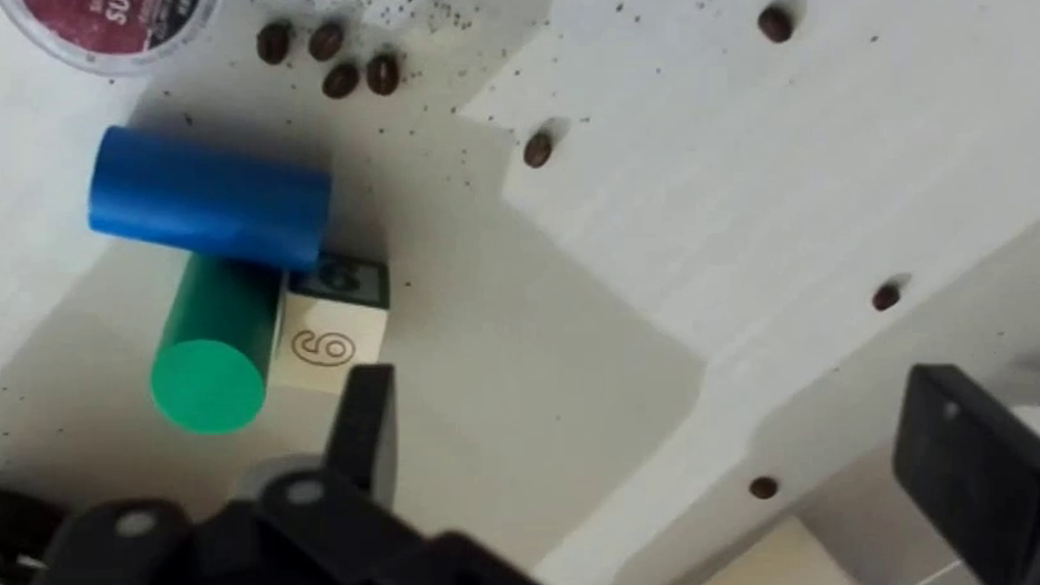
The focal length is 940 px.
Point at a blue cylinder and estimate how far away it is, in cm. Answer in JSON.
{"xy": [190, 197], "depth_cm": 23.7}
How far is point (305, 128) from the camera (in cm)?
26.5
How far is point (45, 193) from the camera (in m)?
0.27
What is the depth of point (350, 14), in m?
0.25
